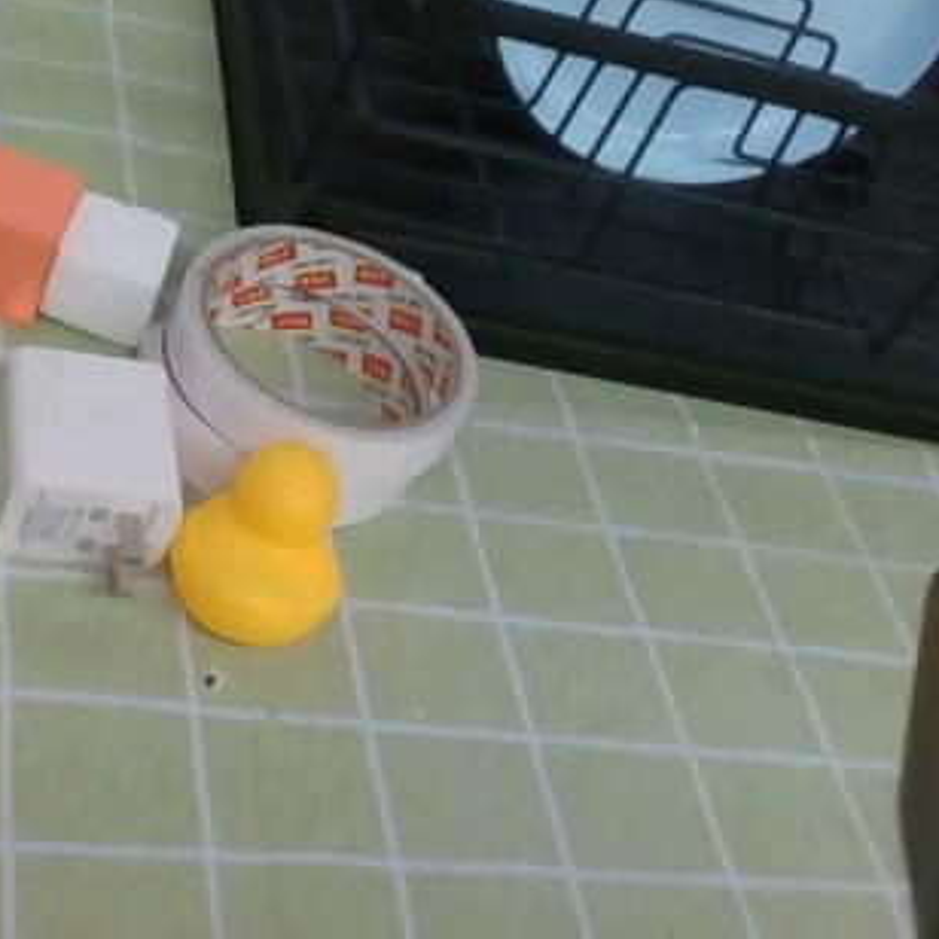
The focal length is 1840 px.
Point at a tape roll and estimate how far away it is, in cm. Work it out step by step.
Position in the image: (306, 285)
Edges: (176, 302), (437, 459)
Span in pixels = √((437 − 176)² + (459 − 302)²) = 305 px
Real span ≈ 8.8 cm
Depth = focal length × real span / span in pixels = 1840 × 8.8 / 305 = 53.1 cm
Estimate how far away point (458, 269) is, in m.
0.613
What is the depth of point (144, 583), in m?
0.494
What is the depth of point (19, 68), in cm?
66.2
